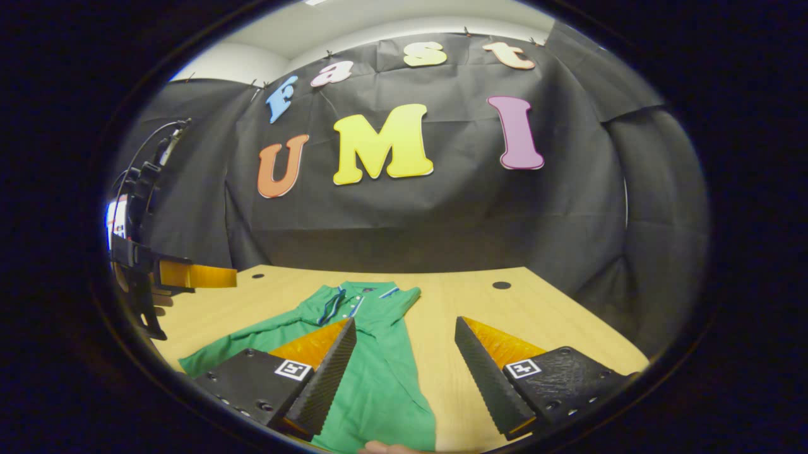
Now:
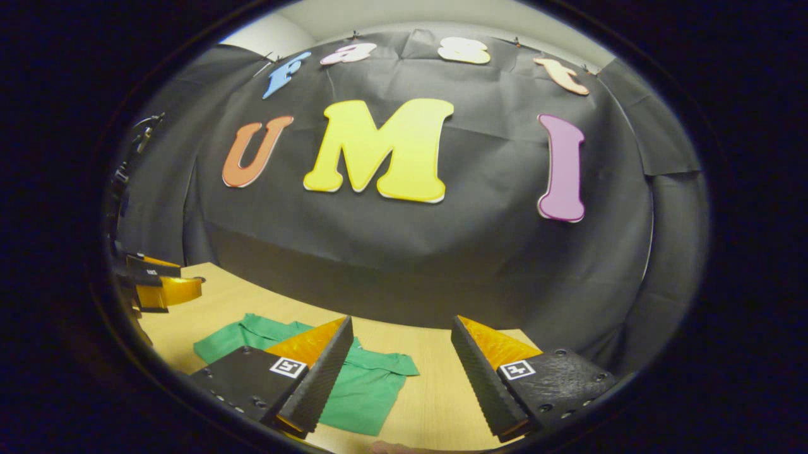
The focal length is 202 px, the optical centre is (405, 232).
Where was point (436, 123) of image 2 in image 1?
[417, 122]
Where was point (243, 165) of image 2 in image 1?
[277, 179]
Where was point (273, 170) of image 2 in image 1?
[305, 177]
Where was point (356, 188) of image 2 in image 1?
[373, 176]
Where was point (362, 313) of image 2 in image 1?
[394, 267]
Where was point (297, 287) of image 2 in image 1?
[342, 257]
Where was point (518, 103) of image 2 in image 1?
[475, 91]
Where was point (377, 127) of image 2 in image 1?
[377, 132]
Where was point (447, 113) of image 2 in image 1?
[423, 113]
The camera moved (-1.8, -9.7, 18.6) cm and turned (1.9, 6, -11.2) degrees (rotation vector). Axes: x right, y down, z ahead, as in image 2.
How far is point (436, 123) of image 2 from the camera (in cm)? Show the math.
In image 1: (417, 122)
Lens distortion: too large to triangulate
Depth by eye ≈ 41.7 cm
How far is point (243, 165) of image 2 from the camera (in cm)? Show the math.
In image 1: (277, 179)
Lens distortion: too large to triangulate
Depth by eye ≈ 49.6 cm
